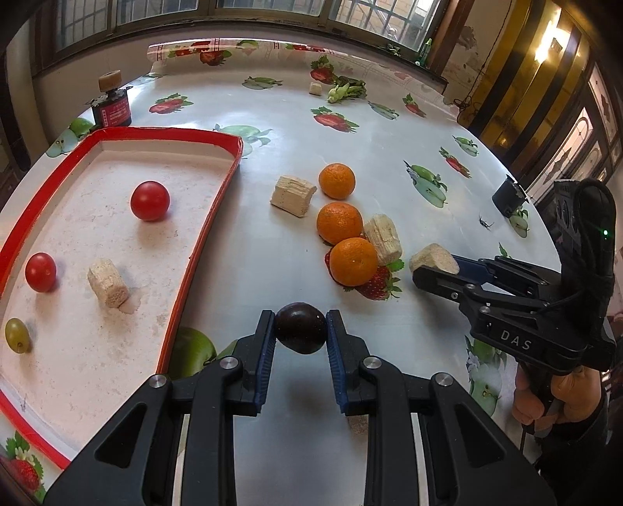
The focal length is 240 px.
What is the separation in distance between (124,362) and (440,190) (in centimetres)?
40.3

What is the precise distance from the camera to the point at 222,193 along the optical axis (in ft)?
0.561

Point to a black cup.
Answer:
(508, 196)

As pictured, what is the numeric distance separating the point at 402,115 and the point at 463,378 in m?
0.544

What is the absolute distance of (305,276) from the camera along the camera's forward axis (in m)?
0.176

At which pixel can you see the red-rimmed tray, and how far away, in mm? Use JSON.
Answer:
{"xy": [210, 218], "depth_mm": 155}

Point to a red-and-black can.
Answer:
(112,109)

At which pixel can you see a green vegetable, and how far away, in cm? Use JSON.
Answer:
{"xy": [346, 90], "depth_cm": 39.2}

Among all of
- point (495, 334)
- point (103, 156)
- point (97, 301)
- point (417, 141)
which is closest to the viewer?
point (495, 334)

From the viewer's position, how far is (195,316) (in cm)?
14.2

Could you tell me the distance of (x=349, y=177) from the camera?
0.698ft

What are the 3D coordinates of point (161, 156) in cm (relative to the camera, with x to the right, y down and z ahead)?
(-14.9, -10.7, 21.3)

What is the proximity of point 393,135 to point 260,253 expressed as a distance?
0.340 meters

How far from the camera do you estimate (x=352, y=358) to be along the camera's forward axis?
80mm

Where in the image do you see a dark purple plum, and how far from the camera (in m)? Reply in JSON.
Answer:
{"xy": [300, 329], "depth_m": 0.108}

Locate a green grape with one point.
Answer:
(17,334)

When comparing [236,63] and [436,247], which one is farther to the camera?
[236,63]

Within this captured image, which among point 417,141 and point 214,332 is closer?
point 214,332

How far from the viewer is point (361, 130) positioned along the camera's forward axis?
33.7cm

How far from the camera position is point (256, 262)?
0.571 feet

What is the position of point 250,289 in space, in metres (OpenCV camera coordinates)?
(-0.034, 0.024, 0.161)

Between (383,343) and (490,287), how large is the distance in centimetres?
16.2

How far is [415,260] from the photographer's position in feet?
0.590
